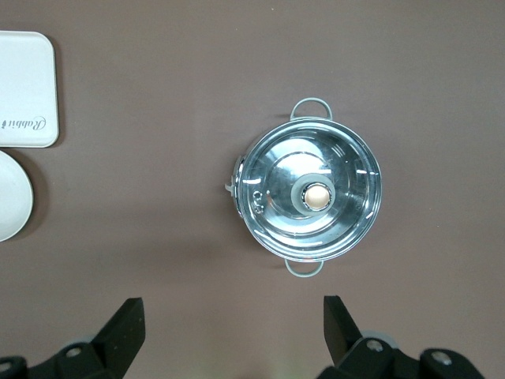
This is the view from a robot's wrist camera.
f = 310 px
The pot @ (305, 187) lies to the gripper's right.
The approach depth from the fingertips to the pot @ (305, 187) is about 31 cm.
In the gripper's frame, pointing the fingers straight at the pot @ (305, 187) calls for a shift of 9 cm to the right and 3 cm up.
